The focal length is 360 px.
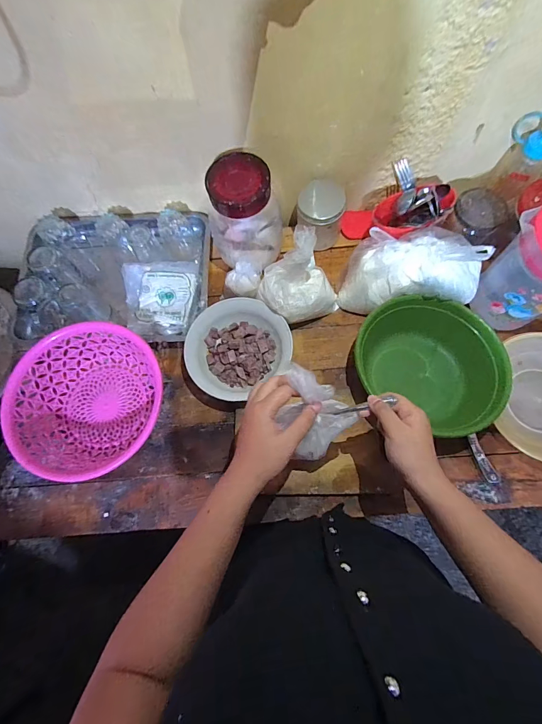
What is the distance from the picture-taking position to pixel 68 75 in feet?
1.622

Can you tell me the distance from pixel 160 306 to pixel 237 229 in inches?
8.77

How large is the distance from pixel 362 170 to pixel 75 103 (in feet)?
1.572

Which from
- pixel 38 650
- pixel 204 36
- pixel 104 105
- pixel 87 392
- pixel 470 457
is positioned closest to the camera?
pixel 204 36

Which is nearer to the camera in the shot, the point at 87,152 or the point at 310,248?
the point at 310,248

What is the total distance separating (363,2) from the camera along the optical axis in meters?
0.423

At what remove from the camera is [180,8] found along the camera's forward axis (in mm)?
423

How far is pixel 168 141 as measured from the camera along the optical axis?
1.943 ft

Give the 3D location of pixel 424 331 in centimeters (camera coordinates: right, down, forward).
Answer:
(39.4, -7.8, 91.6)

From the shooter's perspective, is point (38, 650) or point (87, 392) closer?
point (87, 392)

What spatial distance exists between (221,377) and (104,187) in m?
0.429

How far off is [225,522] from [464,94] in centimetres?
67.4

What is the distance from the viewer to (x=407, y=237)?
0.605 m

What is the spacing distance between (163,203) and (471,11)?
1.812 feet

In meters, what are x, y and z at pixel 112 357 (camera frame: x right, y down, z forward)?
(-0.304, -0.009, 0.683)

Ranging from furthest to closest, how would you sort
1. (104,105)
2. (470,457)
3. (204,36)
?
(470,457) > (104,105) > (204,36)

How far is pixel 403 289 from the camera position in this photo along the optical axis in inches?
23.72

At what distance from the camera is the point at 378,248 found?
1.980 feet

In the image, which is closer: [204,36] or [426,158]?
[204,36]

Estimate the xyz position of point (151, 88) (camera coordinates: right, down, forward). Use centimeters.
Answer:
(-17.1, -38.9, 50.7)

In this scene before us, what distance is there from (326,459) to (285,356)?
7.39 inches

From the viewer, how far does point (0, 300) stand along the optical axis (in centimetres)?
79.5

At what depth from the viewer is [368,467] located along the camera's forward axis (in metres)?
0.597
